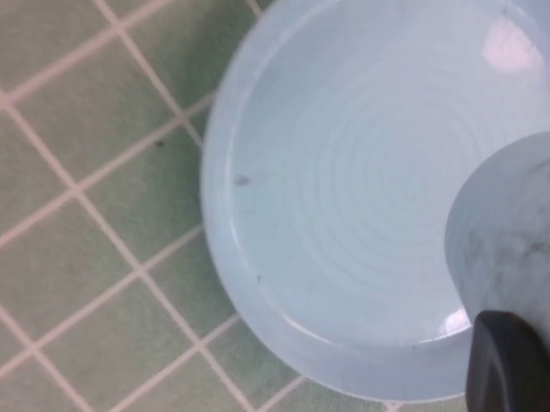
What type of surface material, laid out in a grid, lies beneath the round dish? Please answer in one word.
Tile

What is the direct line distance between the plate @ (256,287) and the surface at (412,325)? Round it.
0.07m

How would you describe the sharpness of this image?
Slightly soft and blurry

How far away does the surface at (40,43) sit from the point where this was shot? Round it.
0.20m

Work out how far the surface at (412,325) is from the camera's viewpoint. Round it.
0.25m

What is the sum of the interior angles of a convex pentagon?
540 degrees

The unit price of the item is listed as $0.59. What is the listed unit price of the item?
$0.59

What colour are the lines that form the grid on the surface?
The grid lines are a pale pinkish white.

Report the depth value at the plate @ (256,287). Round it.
0.23m

